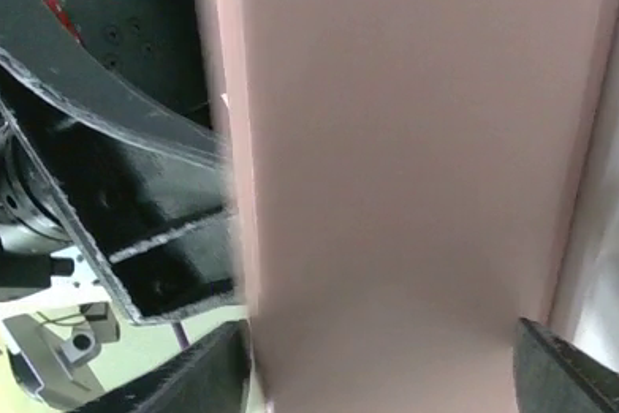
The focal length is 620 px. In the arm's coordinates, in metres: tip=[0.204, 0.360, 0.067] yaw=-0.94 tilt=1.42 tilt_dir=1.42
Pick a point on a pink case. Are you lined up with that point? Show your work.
Pink case: pixel (412, 43)
Where the gripper would land if lowered straight down: (380, 332)
Offset right in the picture ~ 0.031 m
Offset up in the picture ~ 0.061 m
Picture right, in the arm's axes = (cos(yaw), sin(yaw)) = (cos(-0.94), sin(-0.94)) = (0.590, -0.808)
Picture up, in the arm's axes = (-sin(yaw), cos(yaw)) = (0.808, 0.590)
Move = offset right * picture right + offset up * picture up = 0.031 * (0.590, -0.808) + 0.061 * (0.808, 0.590) = (0.068, 0.011) m
New position = tip + move = (0.204, 0.360) + (0.068, 0.011) = (0.272, 0.371) m
Length of the move = sqrt(0.068**2 + 0.011**2) = 0.069 m
Lined up (within 0.02 m)? 0.069 >= 0.02, so no
